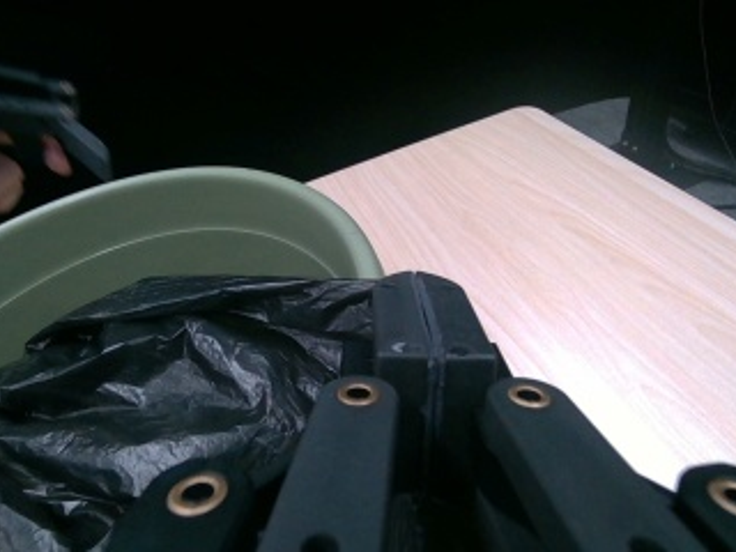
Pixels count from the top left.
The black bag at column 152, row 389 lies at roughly 0.126 metres from the camera.
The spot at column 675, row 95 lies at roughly 1.428 metres from the camera.
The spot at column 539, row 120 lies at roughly 0.606 metres from the camera.
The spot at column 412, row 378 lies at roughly 0.078 metres from the camera.
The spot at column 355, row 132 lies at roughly 1.247 metres from the camera.
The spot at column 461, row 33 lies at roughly 1.207 metres from the camera.
